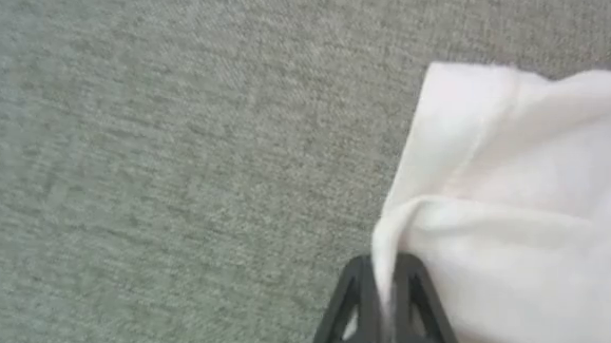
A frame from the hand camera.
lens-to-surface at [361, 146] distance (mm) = 113
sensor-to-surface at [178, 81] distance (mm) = 120
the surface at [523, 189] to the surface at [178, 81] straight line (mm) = 77
